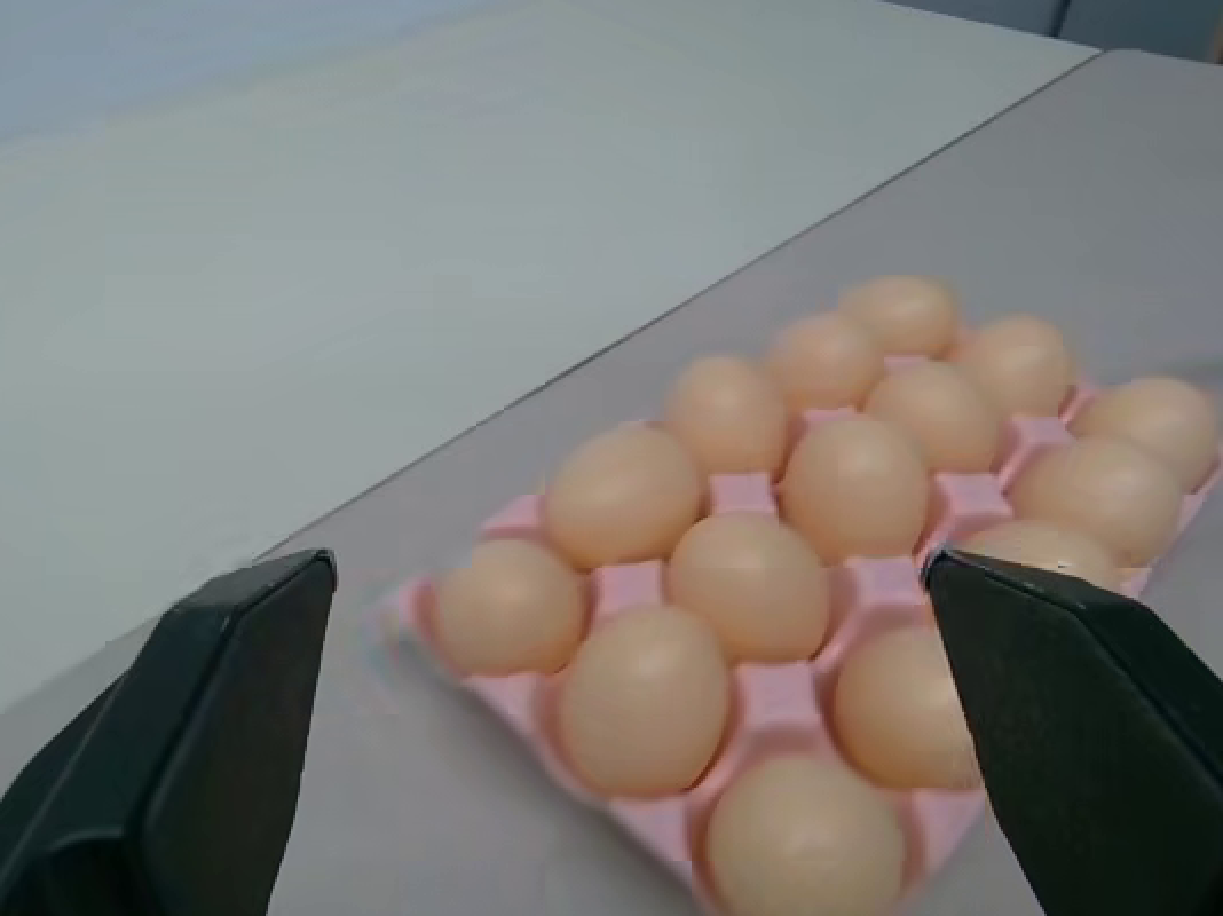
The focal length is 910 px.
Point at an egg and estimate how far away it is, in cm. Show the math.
Location: (644, 704)
Opposite edges: (644, 607), (644, 795)
Apparent span = 795 - 607 = 188 px
Real span ~ 4.0 cm
Depth = focal length * real span / apparent span = 910 * 4.0 / 188 = 19.4 cm
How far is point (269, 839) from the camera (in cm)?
7.9
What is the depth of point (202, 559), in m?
0.27
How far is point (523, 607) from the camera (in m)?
0.21
